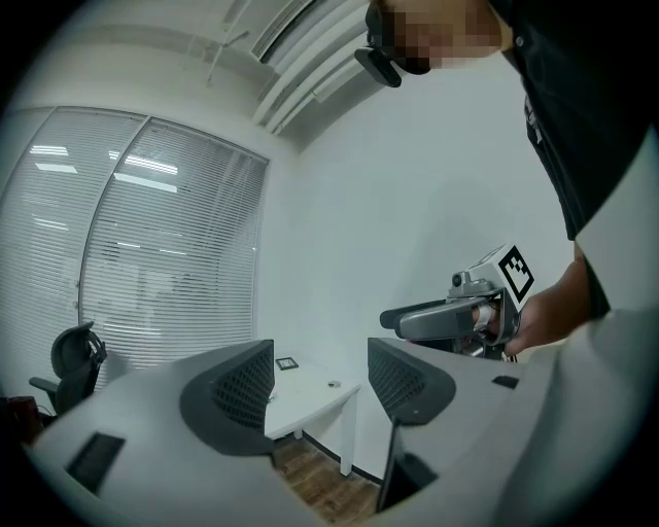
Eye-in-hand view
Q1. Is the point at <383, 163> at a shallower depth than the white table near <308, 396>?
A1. nope

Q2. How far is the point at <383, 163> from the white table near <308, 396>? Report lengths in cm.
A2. ~128.8 cm

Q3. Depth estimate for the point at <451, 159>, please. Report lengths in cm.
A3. ~53.4 cm

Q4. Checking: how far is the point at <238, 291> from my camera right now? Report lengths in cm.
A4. ~94.7 cm

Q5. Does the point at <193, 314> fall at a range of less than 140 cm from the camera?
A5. yep

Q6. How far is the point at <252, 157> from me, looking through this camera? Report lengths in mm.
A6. ~1126 mm

